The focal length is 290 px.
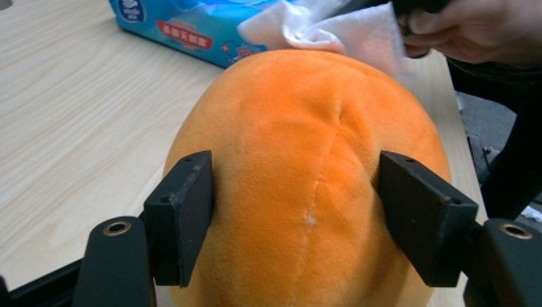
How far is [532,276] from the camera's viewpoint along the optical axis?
51mm

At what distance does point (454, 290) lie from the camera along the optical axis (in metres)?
0.165

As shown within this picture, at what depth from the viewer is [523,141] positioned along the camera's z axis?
0.373 metres

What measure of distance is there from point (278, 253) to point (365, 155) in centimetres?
4.2

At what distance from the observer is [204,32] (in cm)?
25.8

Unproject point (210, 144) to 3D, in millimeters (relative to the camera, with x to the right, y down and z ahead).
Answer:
(-21, -3, 100)

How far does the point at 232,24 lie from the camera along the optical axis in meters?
0.243

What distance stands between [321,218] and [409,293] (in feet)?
0.122

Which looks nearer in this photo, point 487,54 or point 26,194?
point 26,194

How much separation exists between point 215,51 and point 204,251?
22.1 centimetres

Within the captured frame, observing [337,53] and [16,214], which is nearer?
[337,53]

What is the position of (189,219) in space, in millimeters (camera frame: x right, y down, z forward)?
(-21, 17, 71)

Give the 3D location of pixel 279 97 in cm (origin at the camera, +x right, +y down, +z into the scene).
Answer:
(0.3, -1.9, 9.9)

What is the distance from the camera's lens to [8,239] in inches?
5.83

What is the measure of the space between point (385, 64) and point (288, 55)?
0.053m

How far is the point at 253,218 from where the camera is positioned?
8.4cm

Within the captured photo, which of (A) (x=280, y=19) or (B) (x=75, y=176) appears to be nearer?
(A) (x=280, y=19)

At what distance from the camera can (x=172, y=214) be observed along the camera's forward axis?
6.4 centimetres

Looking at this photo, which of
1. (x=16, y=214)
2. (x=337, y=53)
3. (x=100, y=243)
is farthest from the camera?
(x=16, y=214)

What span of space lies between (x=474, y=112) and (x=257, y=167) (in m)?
1.820

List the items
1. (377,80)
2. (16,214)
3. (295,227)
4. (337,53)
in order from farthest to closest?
(16,214) → (337,53) → (377,80) → (295,227)

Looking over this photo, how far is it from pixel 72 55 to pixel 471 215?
322mm

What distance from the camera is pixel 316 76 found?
0.327 feet
